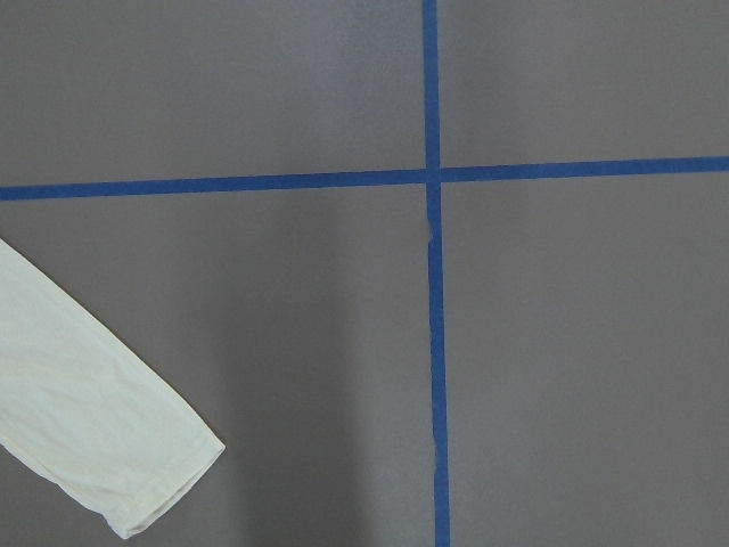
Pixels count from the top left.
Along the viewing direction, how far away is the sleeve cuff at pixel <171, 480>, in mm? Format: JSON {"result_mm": 371}
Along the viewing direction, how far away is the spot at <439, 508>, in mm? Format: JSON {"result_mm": 360}
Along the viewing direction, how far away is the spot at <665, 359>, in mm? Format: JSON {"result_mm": 351}
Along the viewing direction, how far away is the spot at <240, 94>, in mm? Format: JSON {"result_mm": 372}
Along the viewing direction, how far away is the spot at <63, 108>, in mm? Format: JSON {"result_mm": 381}
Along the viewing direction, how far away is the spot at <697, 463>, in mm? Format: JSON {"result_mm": 349}
